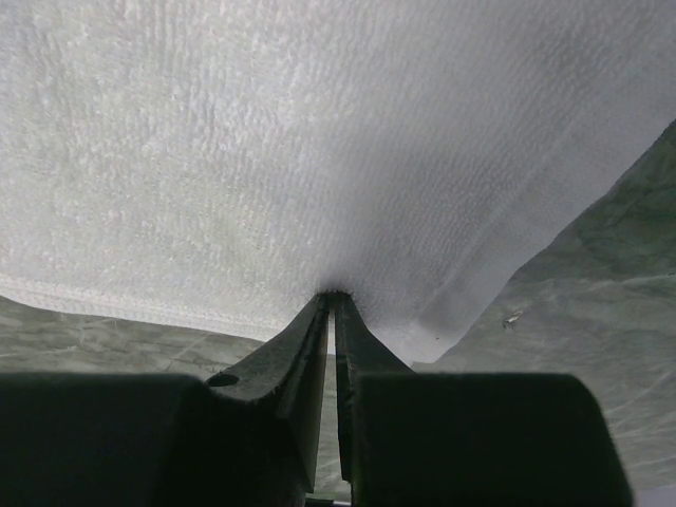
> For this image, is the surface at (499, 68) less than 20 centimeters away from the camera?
Yes.
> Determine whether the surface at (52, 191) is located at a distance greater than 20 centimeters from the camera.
No.
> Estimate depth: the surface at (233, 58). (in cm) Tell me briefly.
The surface at (233, 58) is at a depth of 8.6 centimeters.
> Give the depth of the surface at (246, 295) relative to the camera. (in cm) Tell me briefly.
Measured from the camera, the surface at (246, 295) is 14.4 centimeters away.
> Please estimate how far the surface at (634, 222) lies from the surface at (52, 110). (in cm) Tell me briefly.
The distance from the surface at (634, 222) to the surface at (52, 110) is 16.0 centimeters.
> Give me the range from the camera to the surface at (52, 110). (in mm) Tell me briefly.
Along the camera's viewing axis, the surface at (52, 110) is 93 millimeters out.
